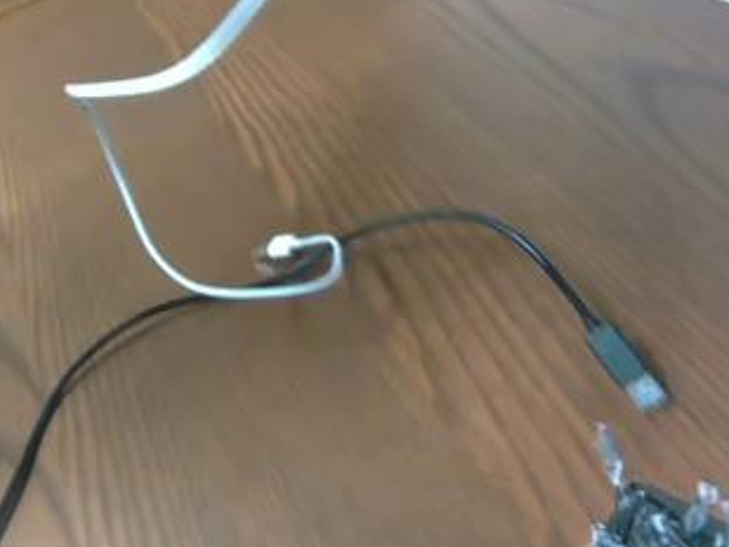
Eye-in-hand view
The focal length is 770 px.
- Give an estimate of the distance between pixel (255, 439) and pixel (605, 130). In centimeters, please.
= 29.6
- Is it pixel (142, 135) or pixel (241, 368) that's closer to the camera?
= pixel (241, 368)
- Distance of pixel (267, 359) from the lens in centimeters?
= 40.9
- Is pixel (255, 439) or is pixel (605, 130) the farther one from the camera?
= pixel (605, 130)
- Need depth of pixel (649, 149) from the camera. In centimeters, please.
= 49.6
